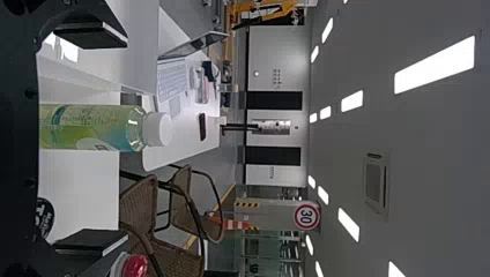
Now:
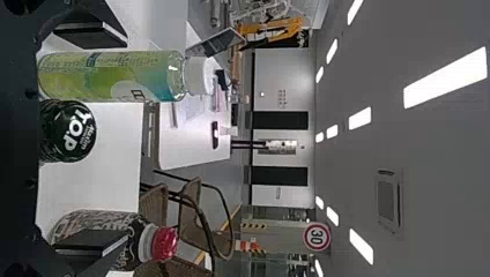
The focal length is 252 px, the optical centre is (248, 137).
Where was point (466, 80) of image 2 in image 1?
[454, 69]
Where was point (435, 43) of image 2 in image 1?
[427, 28]
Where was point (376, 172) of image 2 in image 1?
[365, 155]
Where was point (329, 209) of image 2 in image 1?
[321, 188]
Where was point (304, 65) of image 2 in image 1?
[299, 44]
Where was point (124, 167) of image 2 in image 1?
[102, 188]
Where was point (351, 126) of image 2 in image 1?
[344, 108]
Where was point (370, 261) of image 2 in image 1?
[356, 239]
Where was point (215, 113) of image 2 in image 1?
[202, 105]
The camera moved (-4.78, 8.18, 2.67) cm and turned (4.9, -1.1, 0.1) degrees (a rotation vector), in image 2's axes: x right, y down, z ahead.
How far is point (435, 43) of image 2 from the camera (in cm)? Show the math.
Same point in image 1: (427, 28)
Lens distortion: small
Without the rotation = (427, 28) rotated by (-4.9, 1.1, -0.1) degrees = (428, 51)
Shift in y = 51 - 43 = 8 px, too small to triangulate
Depth by eye ≈ 260.6 cm
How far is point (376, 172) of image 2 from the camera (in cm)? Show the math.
Same point in image 1: (365, 155)
Lens distortion: small
Without the rotation = (365, 155) rotated by (-4.9, 1.1, -0.1) degrees = (372, 177)
Shift in y = 177 - 172 = 5 px, too small to triangulate
Depth by eye ≈ 397.9 cm
